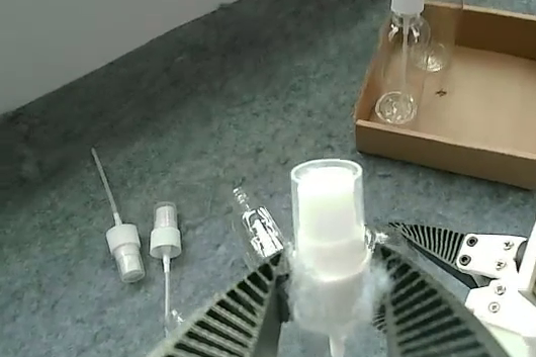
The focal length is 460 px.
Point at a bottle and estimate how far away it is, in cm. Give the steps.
Position in the image: (406, 34)
Edge pixels: (382, 34), (428, 39)
Span in the image = √((428 - 382)² + (39 - 34)²) = 46 px
Actual span ≈ 3.5 cm
Depth = focal length × actual span / span in the image = 460 × 3.5 / 46 = 35.0 cm
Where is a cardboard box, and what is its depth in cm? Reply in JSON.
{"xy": [493, 128], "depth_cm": 39.7}
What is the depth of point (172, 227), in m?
0.354
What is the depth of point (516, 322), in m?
0.180
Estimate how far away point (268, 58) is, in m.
0.458
